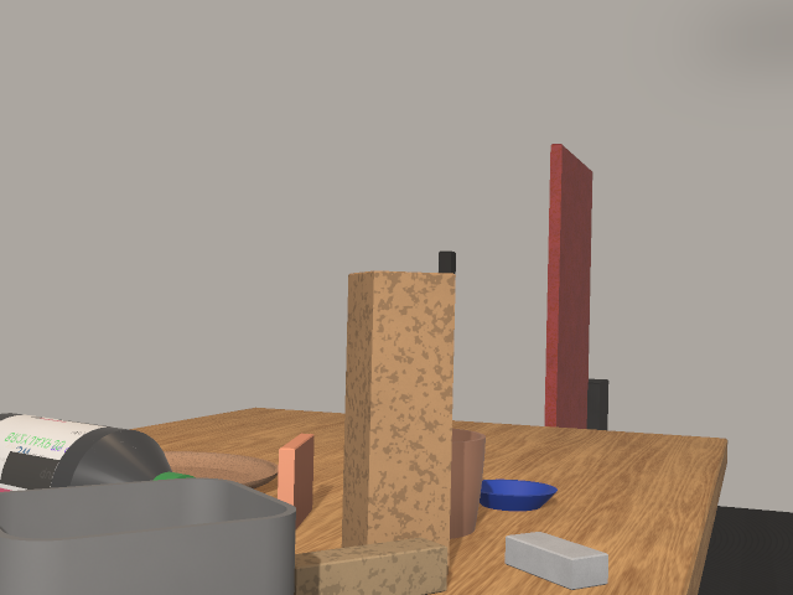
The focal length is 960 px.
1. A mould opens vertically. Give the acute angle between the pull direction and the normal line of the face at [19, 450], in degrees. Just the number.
54
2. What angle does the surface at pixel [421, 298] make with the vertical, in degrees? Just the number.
0
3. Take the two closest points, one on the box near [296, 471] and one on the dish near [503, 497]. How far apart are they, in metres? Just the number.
0.11
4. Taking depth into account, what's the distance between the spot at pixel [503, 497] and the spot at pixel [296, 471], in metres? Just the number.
0.15
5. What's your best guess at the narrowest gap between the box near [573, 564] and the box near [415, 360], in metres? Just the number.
0.04
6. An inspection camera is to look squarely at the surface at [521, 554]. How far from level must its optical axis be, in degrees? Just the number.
0
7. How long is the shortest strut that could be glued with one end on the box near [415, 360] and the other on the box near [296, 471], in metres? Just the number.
0.06
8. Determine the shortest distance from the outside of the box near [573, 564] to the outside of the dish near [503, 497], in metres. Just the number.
0.12
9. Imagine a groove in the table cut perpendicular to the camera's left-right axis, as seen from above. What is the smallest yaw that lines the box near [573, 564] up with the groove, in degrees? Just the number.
31
